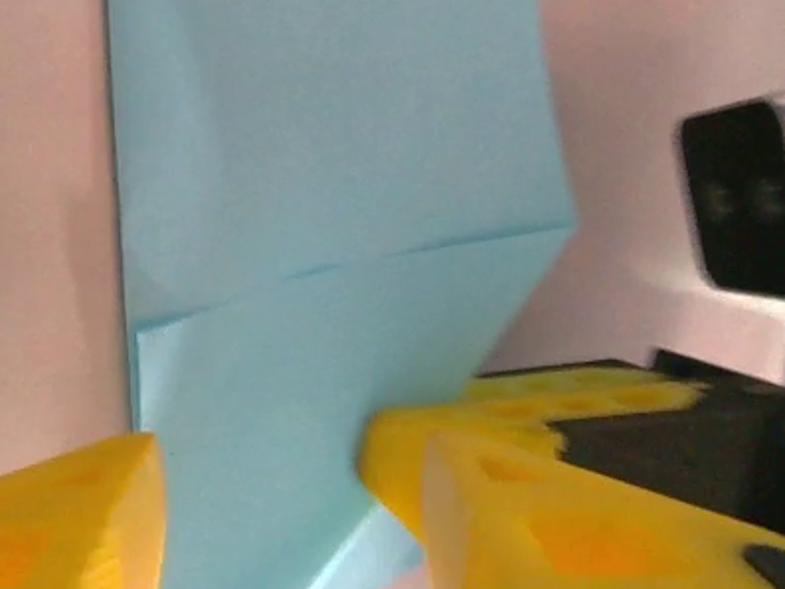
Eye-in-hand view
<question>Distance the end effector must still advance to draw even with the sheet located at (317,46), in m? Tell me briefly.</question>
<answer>Around 0.070 m forward.</answer>
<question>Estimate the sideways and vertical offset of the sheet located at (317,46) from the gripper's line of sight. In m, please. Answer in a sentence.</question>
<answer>It needs 0.005 m to the right and 0.033 m up.</answer>
